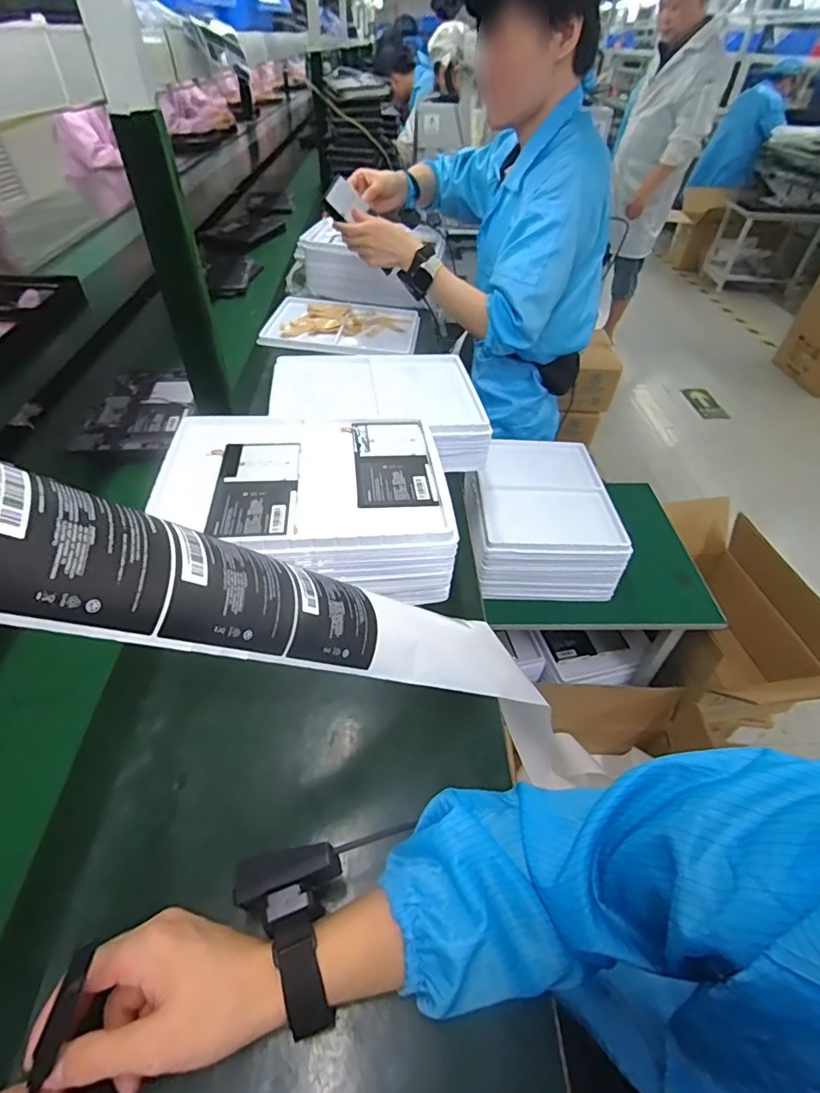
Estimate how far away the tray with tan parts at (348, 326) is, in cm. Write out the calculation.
Opposite edges: (267, 321), (417, 339)
Real size ≈ 33.5 cm
Size in pixels = sqrt((417 - 267)^2 + (339 - 321)^2) = 151 px
Focal length ≈ 500 px
Distance = focal length * real size / size in pixels = 500 * 33.5 / 151 = 110.9 cm
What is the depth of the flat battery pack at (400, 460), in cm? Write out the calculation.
Opposite edges: (355, 471), (433, 471)
Real size ≈ 9.6 cm
Size in pixels = 433 - 355 = 78 px
Distance = focal length * real size / size in pixels = 500 * 9.6 / 78 = 61.5 cm
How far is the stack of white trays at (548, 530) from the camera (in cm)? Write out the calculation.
Opposite edges: (470, 538), (630, 538)
Real size ≈ 30.1 cm
Size in pixels = 630 - 470 = 160 px
Distance = focal length * real size / size in pixels = 500 * 30.1 / 160 = 94.1 cm
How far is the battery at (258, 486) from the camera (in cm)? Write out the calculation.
Opposite edges: (252, 444), (252, 538)
Real size ≈ 10.6 cm
Size in pixels = 538 - 444 = 94 px
Distance = focal length * real size / size in pixels = 500 * 10.6 / 94 = 56.4 cm
